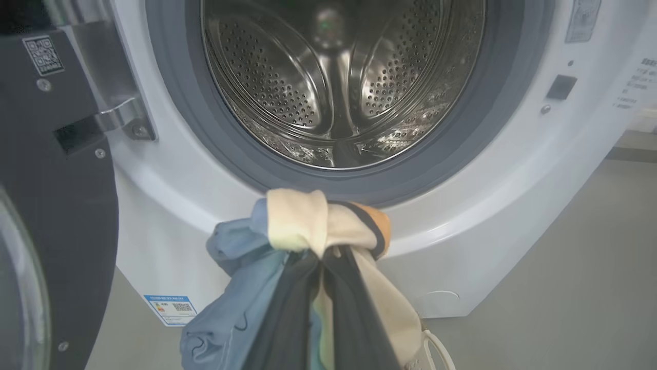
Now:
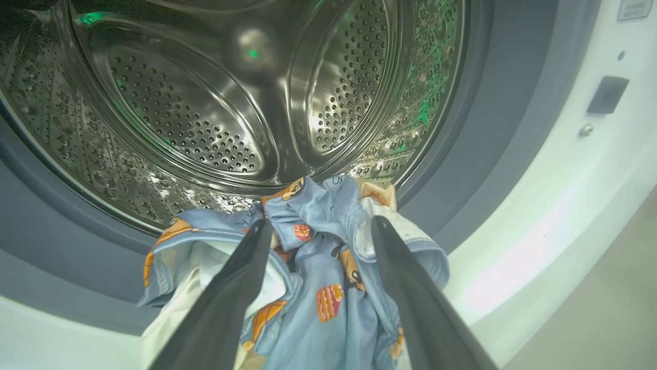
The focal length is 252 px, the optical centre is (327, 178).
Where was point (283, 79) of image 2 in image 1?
[347, 51]
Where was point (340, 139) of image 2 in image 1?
[385, 106]
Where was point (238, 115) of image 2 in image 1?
[307, 77]
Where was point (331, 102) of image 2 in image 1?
[383, 73]
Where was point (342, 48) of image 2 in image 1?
[399, 28]
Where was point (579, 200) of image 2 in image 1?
[543, 158]
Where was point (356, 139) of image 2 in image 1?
[400, 108]
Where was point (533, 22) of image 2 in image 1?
[511, 40]
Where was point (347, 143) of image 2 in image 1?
[391, 110]
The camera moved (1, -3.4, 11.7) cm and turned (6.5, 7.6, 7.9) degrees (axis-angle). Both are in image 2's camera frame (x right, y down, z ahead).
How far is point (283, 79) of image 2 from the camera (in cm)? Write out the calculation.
Match in image 1: (347, 51)
Lens distortion: small
Corrected for the turn = (347, 51) rotated by (-6.5, -7.6, -7.9) degrees = (298, 86)
Parallax in x = 298 - 283 = 15 px
Pixels from centre = 298 - 327 = -29 px
Depth = (focal length * move right - pixels from centre * move ahead) / parallax = (252 * 1 - (-29) * 11.7) / 15 = (252 - (-339.3)) / 15 = 591.3 / 15 = 39.4 cm
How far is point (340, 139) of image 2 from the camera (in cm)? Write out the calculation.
Match in image 1: (385, 106)
Lens distortion: small
Corrected for the turn = (385, 106) rotated by (-6.5, -7.6, -7.9) degrees = (342, 132)
Parallax in y = 132 - 139 = -7 px, too small to triangulate
Estimated depth ≈ 44.6 cm
